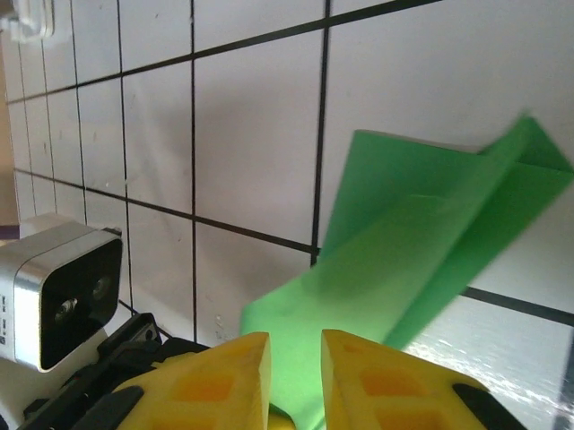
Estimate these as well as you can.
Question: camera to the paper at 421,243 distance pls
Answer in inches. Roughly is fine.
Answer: Around 5 in

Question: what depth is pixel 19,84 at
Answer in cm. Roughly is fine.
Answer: Around 48 cm

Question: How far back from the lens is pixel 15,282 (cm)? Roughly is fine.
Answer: Around 11 cm

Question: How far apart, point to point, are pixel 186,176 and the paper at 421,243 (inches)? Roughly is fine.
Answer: Around 6 in

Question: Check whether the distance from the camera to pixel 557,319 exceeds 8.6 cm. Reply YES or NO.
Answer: YES

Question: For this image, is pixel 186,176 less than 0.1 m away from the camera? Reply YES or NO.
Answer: NO

